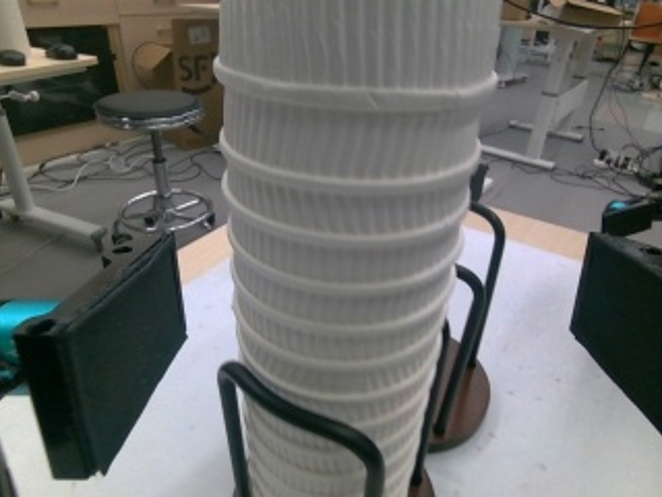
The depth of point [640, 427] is 30 centimetres.
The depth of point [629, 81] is 433 centimetres.
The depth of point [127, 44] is 235 centimetres.
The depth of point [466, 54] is 10 centimetres.
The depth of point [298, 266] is 12 centimetres.
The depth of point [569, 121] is 321 centimetres.
